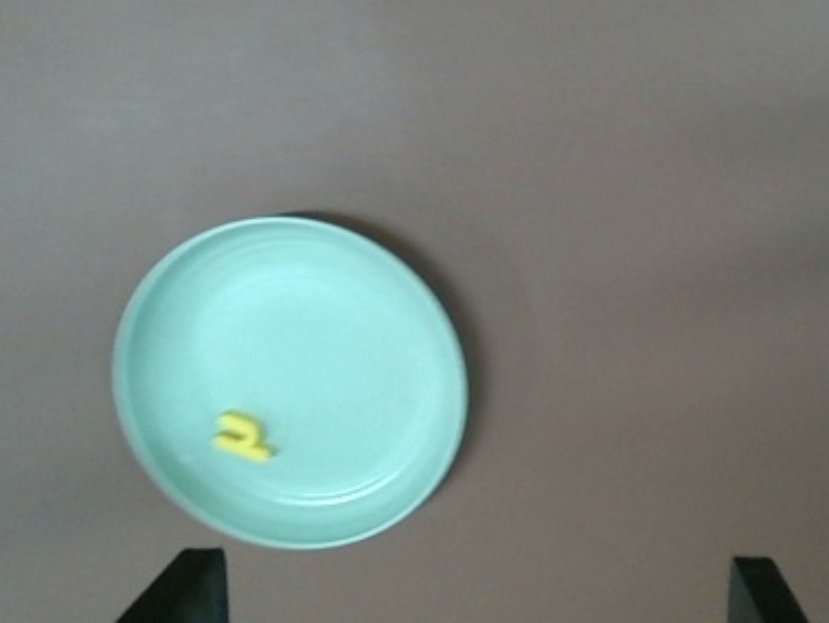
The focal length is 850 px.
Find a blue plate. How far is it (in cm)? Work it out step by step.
Pixel: (290, 378)
Edge pixels: (115, 382), (466, 382)
Size in pixels = 466 - 115 = 351 px
True size ≈ 20.0 cm
Depth = focal length · true size / size in pixels = 850 · 20.0 / 351 = 48.4 cm
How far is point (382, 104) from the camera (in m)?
0.47
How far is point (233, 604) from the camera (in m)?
0.54
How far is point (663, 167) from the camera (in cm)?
47.3
